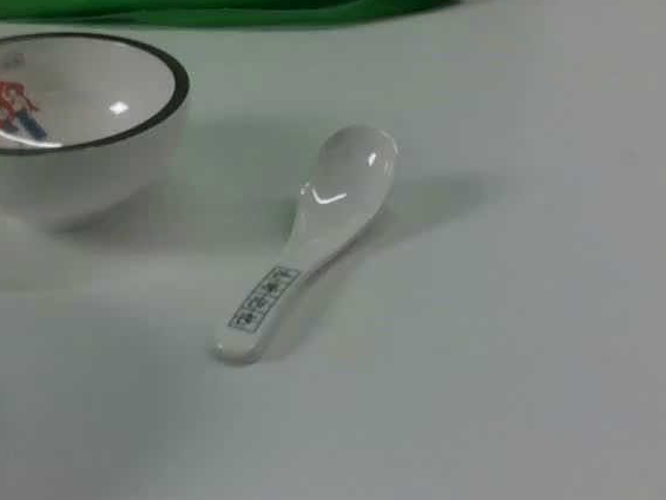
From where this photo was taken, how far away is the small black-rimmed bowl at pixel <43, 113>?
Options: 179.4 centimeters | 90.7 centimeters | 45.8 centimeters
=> 45.8 centimeters
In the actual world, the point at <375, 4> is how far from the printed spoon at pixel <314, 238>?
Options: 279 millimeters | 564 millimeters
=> 279 millimeters
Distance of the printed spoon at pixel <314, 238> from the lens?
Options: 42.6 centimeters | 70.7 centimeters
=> 42.6 centimeters
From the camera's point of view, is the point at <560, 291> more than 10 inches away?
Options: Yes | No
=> Yes
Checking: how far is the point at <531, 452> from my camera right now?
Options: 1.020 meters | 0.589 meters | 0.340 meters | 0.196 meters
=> 0.340 meters
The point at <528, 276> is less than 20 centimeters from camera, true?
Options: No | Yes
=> No
